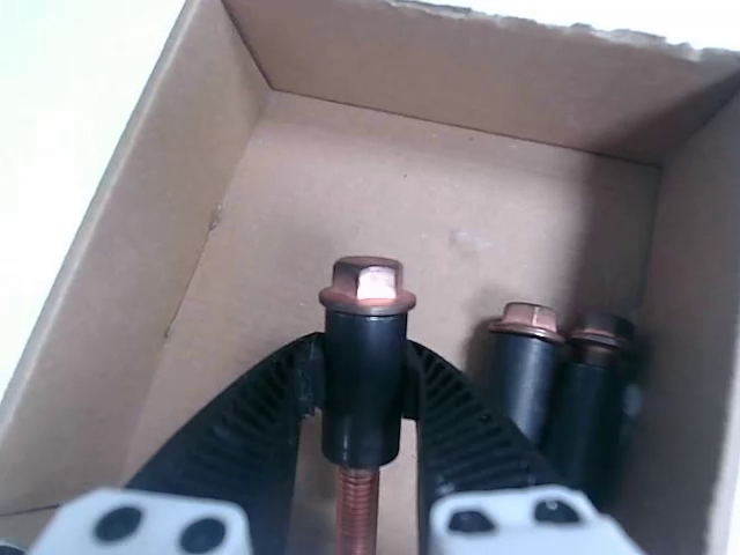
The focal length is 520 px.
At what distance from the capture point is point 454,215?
0.180 metres

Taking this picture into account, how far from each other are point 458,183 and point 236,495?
5.19 inches

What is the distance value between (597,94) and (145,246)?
14.2cm

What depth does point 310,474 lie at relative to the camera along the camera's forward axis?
0.160 m

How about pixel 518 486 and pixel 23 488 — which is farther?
pixel 23 488

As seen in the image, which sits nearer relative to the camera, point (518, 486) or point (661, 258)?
point (518, 486)

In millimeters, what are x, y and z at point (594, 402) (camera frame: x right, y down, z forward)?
(58, 34, 141)

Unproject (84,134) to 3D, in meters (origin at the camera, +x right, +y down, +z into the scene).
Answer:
(-0.117, -0.057, 0.208)

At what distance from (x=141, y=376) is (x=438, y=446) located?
4.52 inches

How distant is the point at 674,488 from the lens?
0.117 m

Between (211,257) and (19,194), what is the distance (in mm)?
85

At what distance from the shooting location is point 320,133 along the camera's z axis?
195mm

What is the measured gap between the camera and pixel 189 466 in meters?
0.087

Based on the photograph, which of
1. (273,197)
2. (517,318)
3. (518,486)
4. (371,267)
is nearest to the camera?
(518,486)

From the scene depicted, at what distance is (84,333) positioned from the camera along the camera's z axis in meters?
0.144

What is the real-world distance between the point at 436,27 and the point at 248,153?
0.278 feet

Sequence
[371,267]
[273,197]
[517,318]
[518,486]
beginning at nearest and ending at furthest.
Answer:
[518,486] < [371,267] < [517,318] < [273,197]

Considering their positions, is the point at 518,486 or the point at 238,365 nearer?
the point at 518,486

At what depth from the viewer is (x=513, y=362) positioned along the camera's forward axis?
0.478 ft

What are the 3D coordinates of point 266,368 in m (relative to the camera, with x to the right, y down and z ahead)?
(-0.025, 0.020, 0.116)

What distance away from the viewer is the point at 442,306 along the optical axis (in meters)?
0.170

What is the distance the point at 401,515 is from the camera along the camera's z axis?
155 millimetres
